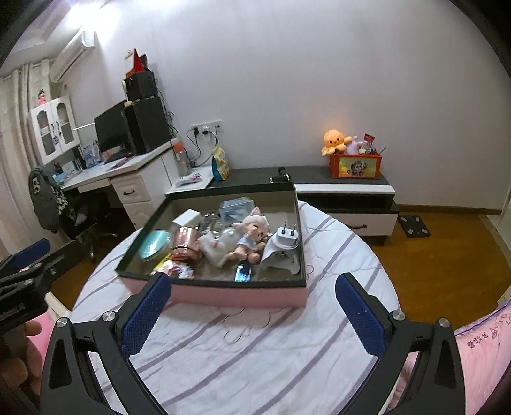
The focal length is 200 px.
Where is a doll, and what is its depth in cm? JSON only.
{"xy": [254, 225], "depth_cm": 29.1}
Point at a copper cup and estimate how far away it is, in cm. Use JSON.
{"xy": [185, 247], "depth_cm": 29.4}
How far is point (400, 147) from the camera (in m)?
1.092
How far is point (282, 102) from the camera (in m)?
1.132
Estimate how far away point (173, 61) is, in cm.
102.0
